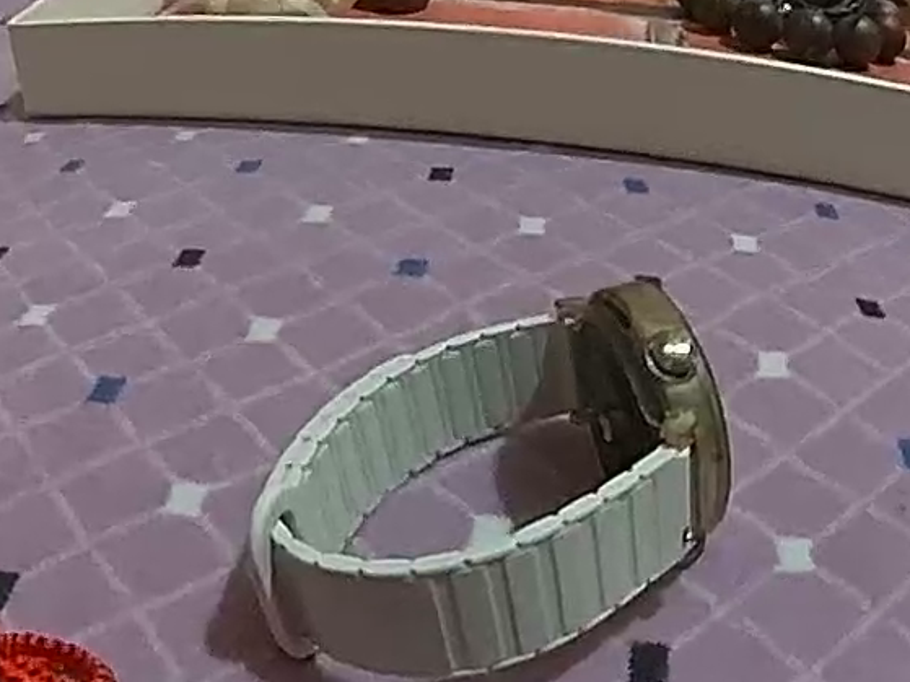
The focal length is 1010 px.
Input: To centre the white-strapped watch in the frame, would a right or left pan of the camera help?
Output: Right
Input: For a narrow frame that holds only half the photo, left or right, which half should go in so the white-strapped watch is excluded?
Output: Left
